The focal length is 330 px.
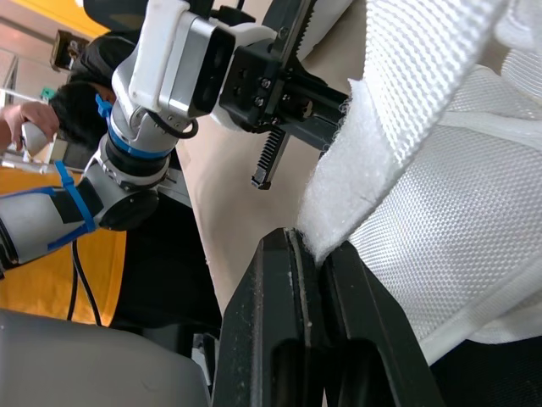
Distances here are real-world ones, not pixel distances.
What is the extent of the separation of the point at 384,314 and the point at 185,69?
12.2 cm

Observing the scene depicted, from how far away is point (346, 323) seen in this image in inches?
2.30

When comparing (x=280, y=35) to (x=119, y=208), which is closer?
(x=280, y=35)

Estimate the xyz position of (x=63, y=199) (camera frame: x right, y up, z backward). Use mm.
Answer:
(-195, 4, -307)

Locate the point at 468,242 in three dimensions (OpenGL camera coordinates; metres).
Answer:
(0.074, -0.015, -0.124)

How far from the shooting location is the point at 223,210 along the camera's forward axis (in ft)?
1.14

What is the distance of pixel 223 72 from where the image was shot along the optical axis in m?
0.16

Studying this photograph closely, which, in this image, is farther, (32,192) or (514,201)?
(32,192)

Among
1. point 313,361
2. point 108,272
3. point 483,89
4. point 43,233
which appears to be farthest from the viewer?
point 108,272

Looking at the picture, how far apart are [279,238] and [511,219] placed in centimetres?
9.2

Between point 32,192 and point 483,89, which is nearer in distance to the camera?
point 483,89

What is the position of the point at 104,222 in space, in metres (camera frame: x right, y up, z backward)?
(-0.166, -0.019, -0.327)

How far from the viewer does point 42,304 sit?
2.005ft

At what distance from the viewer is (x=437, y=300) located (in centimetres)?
12.6

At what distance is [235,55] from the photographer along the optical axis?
16.8 centimetres

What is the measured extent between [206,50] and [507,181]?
127mm

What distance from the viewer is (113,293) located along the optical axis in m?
0.69

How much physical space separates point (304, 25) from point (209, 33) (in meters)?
0.06

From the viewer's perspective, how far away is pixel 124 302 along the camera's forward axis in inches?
28.98

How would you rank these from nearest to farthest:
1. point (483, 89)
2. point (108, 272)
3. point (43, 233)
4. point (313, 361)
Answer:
point (313, 361) < point (483, 89) < point (43, 233) < point (108, 272)

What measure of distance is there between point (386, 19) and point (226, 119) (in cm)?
14.5

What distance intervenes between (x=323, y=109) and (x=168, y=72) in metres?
0.07

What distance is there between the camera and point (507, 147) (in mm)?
126
